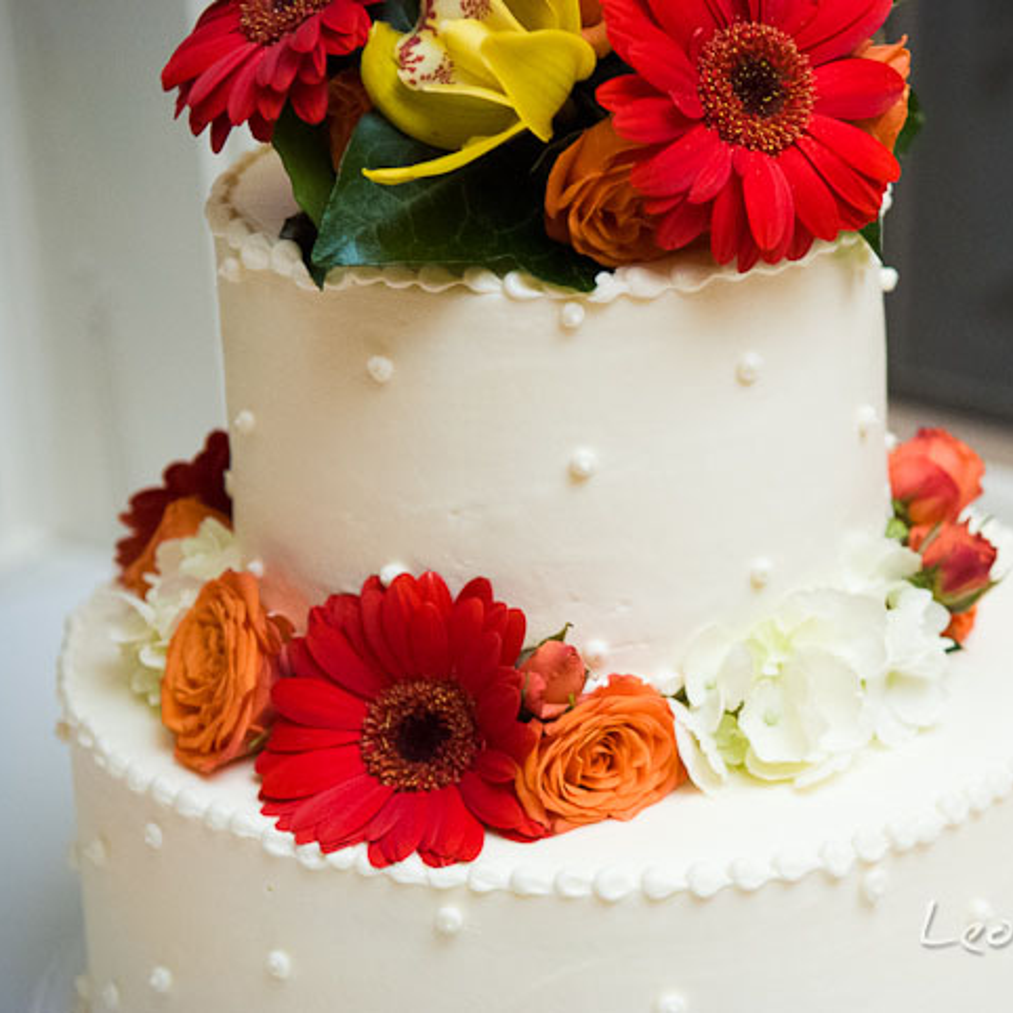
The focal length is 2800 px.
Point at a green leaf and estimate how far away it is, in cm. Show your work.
Pixel: (444, 213)
Opposite edges: (331, 198), (602, 267)
Size in pixels = √((602 - 331)² + (267 - 198)²) = 280 px
Actual size ≈ 5.7 cm
Depth = focal length · actual size / size in pixels = 2800 · 5.7 / 280 = 57.0 cm
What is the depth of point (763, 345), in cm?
59.9
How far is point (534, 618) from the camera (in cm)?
60.4
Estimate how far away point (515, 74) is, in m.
0.556
